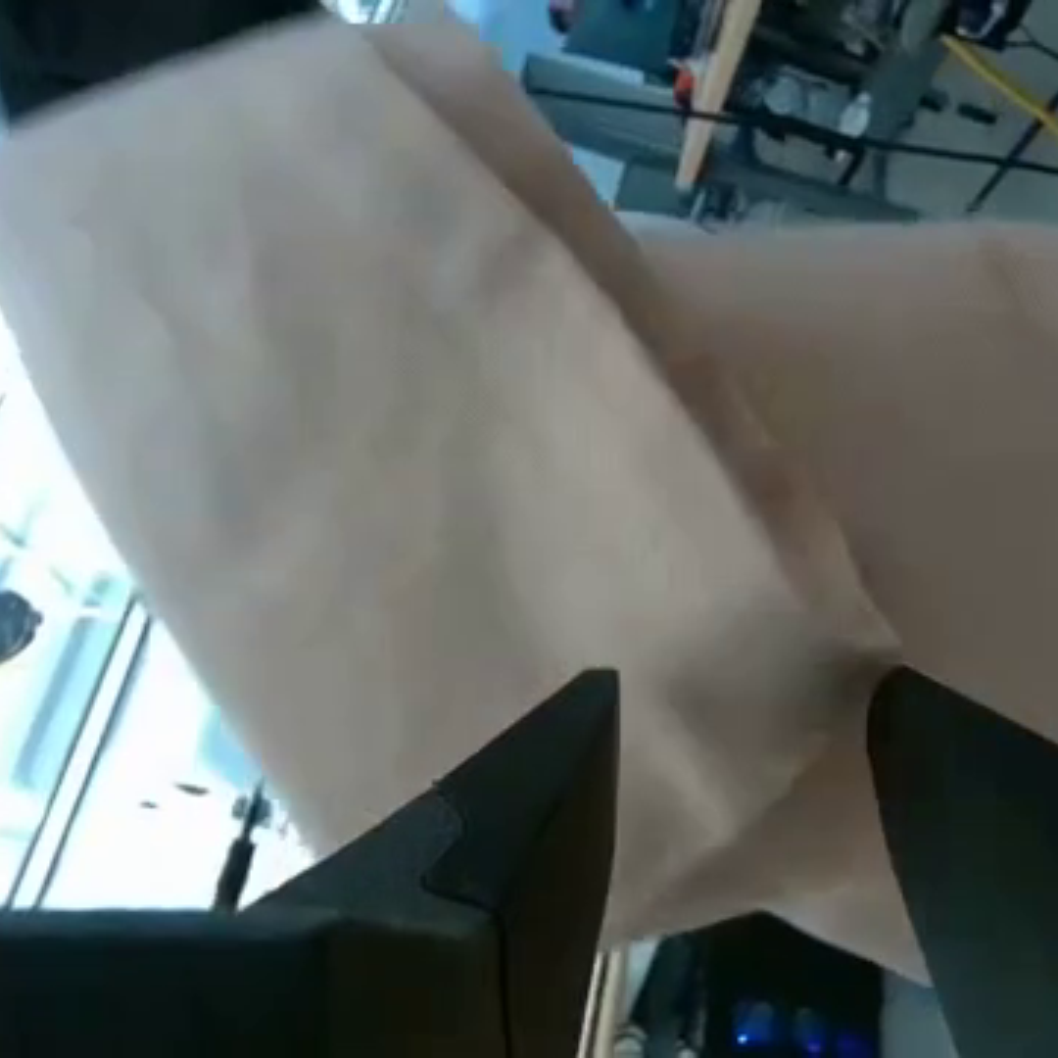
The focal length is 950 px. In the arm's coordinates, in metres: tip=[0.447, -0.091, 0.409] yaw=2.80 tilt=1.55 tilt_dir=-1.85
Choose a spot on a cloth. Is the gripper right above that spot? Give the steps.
Cloth: pixel (739, 692)
Where the gripper would land: (762, 703)
Error right in the image ≈ 0.001 m
Error up in the image ≈ 0.000 m
Image right, in the arm's axes = (cos(yaw), sin(yaw)) = (cos(2.80), sin(2.80)) = (-0.942, 0.335)
Image up, in the arm's axes = (-sin(yaw), cos(yaw)) = (-0.335, -0.942)
Move = error right * image right + error up * image up = 0.001 * (-0.942, 0.335) + 0.000 * (-0.335, -0.942) = (-0.001, 0.000) m
Goal = tip + move = (0.447, -0.091) + (-0.001, 0.000) = (0.446, -0.091) m
Length of the move = sqrt((-0.001)^2 + 0.000^2) = 0.001 m
Lined up (within 0.02 m)? 0.001 < 0.02, so yes
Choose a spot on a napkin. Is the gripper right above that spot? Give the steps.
Napkin: pixel (315, 442)
Where the gripper would land: (762, 703)
Error right in the image ≈ 0.007 m, after correcting for the viewing angle (in raw pixels, the point is left of the landing spot)
Error up in the image ≈ 0.023 m
Image right, in the arm's axes = (cos(yaw), sin(yaw)) = (cos(2.80), sin(2.80)) = (-0.942, 0.335)
Image up, in the arm's axes = (-sin(yaw), cos(yaw)) = (-0.335, -0.942)
Move = error right * image right + error up * image up = 0.007 * (-0.942, 0.335) + 0.023 * (-0.335, -0.942) = (-0.014, -0.019) m
Goal = tip + move = (0.447, -0.091) + (-0.014, -0.019) = (0.433, -0.110) m
Length of the move = sqrt((-0.014)^2 + (-0.019)^2) = 0.024 m
Lined up (within 0.02 m)? 0.024 >= 0.02, so no
